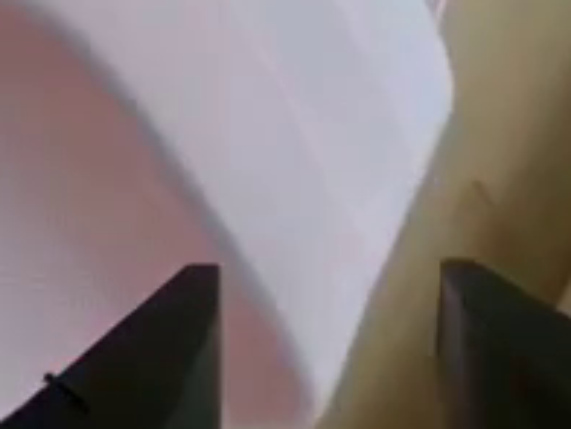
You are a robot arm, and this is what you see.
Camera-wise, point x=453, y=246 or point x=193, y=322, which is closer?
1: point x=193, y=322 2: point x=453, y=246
1
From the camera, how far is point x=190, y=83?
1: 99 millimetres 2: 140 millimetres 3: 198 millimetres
2
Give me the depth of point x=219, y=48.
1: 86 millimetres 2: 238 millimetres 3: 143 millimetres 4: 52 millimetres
3
